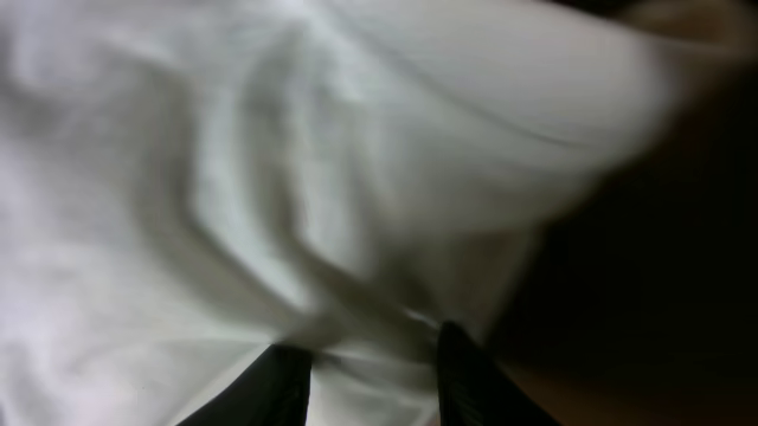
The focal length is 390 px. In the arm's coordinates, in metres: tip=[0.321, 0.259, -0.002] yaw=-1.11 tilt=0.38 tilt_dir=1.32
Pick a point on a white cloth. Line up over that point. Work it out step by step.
White cloth: pixel (293, 165)
Where the gripper would land: (380, 342)
Gap right in the picture ≈ -0.021 m
Gap up in the picture ≈ 0.046 m
Picture right, in the arm's axes = (cos(yaw), sin(yaw)) = (cos(-1.11), sin(-1.11)) = (0.445, -0.896)
Picture up, in the arm's axes = (-sin(yaw), cos(yaw)) = (0.896, 0.445)
Move = gap right * picture right + gap up * picture up = -0.021 * (0.445, -0.896) + 0.046 * (0.896, 0.445) = (0.032, 0.039) m
Target = tip + move = (0.321, 0.259) + (0.032, 0.039) = (0.353, 0.298) m
Length of the move = sqrt(0.032^2 + 0.039^2) = 0.050 m
Lined up before moving (within 0.02 m)? 0.050 >= 0.02, so no
